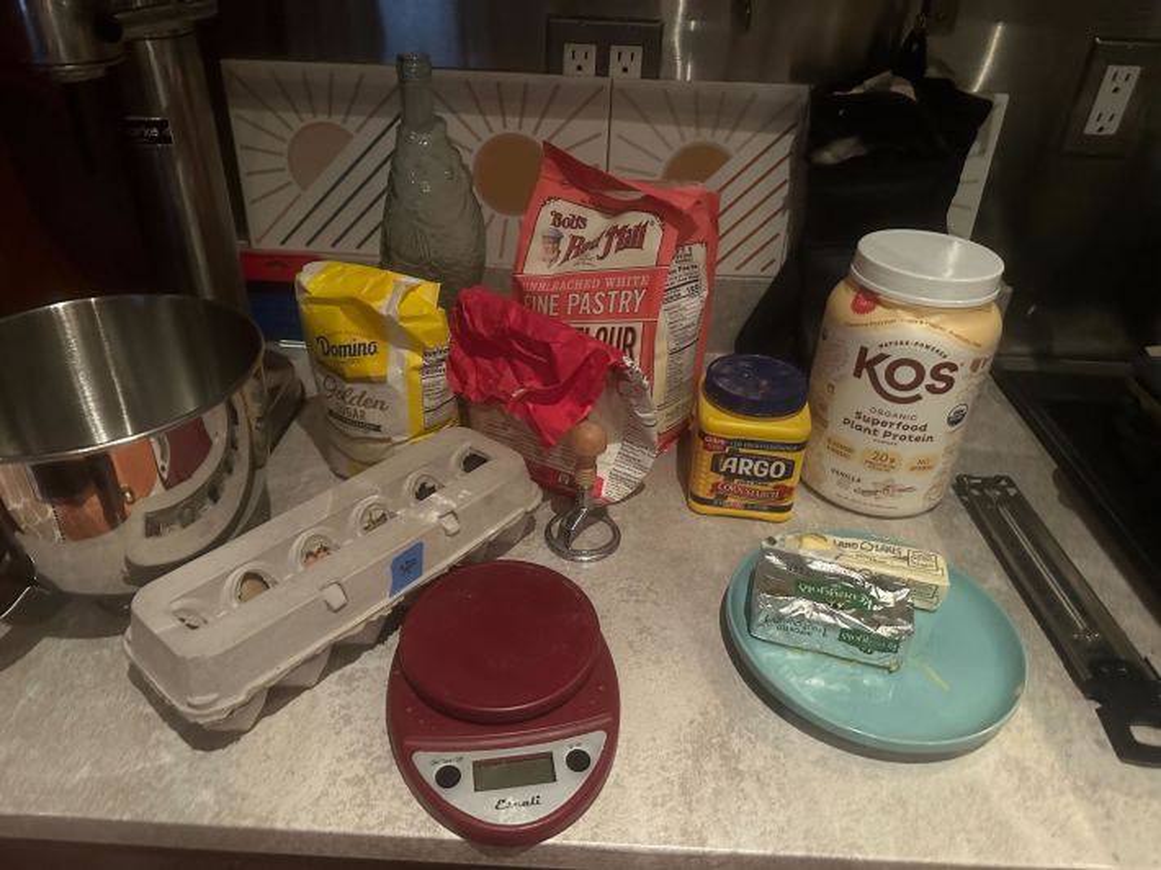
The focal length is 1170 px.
In reality, the bob's red mill flour bag at (625, 270) is fifteen centimetres wide.
In reality, the egg carton at (321, 576) is ten centimetres wide.
In reality, the kitchen scale at (502, 702) is fourteen centimetres wide.
In reality, the kos protein tub at (900, 370) is twelve centimetres wide.
Looking at the bob's red mill flour bag at (625, 270) and the kitchen scale at (502, 702), the one further back is the bob's red mill flour bag.
Along its longest axis, the kos protein tub at (900, 370) measures twenty-one centimetres.
The overall length of the teal ceramic plate at (909, 699) works out to eighteen centimetres.
